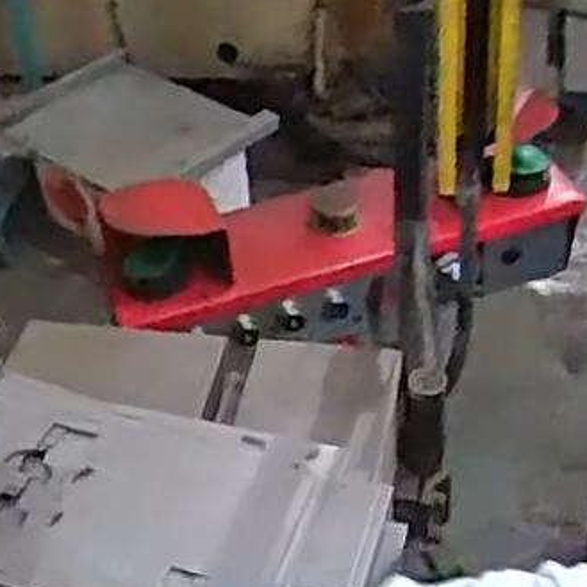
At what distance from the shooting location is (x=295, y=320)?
136.5 centimetres

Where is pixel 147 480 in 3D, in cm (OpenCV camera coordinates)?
(-8.4, 10.8, 65.2)

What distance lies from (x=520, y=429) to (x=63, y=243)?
1359 millimetres

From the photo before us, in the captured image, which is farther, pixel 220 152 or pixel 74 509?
pixel 220 152

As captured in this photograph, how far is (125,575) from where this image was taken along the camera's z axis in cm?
60.7

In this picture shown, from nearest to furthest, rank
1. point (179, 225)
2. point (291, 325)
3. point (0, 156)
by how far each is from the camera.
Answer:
point (179, 225) < point (291, 325) < point (0, 156)

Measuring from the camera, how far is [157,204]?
124.3cm

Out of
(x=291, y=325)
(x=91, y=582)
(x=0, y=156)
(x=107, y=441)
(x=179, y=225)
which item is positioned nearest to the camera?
(x=91, y=582)

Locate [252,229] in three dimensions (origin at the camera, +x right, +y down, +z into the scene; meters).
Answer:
(-0.047, -0.072, 1.295)

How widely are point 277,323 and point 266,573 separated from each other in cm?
77.0

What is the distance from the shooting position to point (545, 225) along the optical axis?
1.397 m

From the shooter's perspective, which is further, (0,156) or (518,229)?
(0,156)

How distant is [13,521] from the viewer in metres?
0.653

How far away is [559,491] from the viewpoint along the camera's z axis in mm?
1903

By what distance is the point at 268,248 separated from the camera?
1.288m

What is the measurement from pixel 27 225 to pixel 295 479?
231.0 centimetres

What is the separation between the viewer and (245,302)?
4.274 feet

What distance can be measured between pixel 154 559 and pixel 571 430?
1.510 m

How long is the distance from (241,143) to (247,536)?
222.9cm

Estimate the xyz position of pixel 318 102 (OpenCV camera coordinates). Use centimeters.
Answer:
(6.3, -48.8, 294.9)

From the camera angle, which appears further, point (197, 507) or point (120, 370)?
point (120, 370)

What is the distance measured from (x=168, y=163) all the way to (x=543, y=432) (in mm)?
1282

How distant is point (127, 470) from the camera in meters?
0.659
